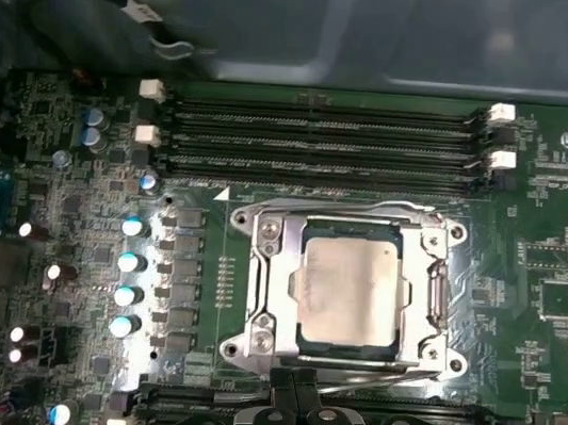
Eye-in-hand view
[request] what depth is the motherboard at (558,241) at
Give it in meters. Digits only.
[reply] 0.189
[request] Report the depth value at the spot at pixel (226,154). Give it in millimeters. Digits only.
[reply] 185
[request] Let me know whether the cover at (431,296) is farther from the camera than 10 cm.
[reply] Yep.
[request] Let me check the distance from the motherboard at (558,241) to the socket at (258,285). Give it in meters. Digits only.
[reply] 0.133
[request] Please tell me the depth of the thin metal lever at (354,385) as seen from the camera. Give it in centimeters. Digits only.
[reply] 17.1
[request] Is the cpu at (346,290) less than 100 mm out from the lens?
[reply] Nope.
